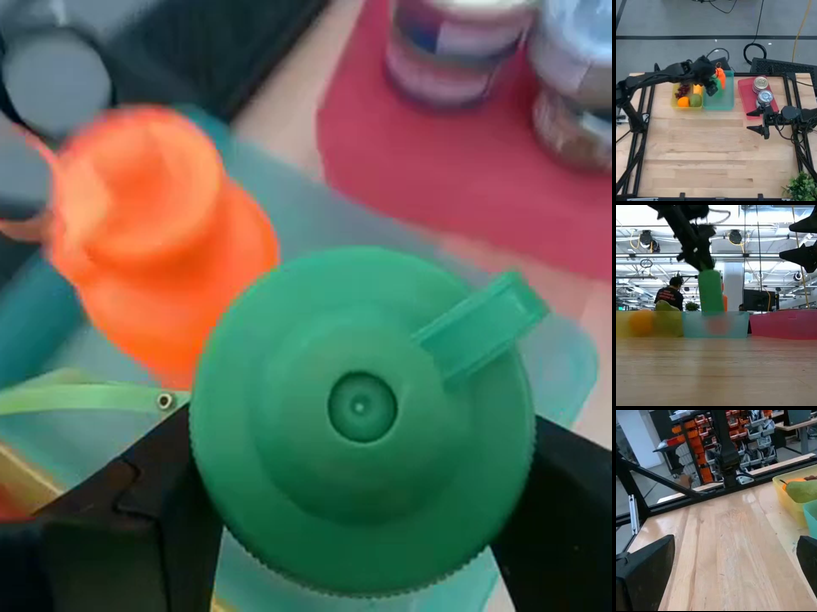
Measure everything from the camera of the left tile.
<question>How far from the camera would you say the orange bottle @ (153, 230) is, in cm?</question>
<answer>16.2cm</answer>
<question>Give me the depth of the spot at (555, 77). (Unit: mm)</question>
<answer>320mm</answer>
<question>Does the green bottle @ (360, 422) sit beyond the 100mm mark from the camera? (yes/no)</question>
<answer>no</answer>
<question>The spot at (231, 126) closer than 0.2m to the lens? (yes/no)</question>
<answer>no</answer>
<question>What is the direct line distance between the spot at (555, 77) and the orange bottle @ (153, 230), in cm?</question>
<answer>27.0cm</answer>
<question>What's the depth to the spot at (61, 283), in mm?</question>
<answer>281mm</answer>
